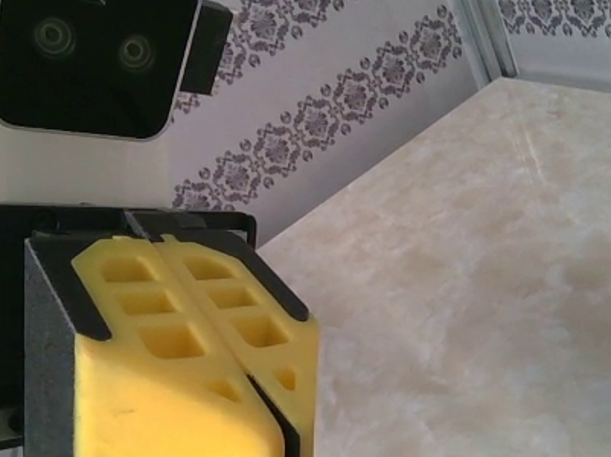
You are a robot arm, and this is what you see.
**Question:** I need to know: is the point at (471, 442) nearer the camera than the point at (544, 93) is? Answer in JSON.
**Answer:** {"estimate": true}

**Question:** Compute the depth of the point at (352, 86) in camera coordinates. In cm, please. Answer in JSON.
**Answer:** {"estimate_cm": 76.4}

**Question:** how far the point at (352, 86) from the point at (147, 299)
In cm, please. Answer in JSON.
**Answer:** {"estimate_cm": 68.0}

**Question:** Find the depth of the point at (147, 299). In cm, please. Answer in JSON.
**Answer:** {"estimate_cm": 11.6}

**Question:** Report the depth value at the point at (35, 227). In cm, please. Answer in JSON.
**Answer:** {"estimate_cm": 13.8}

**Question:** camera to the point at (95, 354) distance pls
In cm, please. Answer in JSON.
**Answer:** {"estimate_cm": 9.6}

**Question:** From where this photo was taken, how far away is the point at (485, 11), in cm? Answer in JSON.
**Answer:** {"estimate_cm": 77.0}

